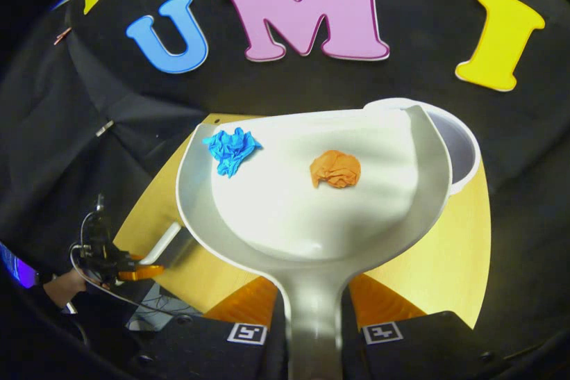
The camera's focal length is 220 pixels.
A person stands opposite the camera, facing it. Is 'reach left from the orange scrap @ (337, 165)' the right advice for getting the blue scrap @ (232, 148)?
no

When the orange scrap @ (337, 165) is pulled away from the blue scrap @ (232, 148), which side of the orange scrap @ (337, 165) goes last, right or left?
left

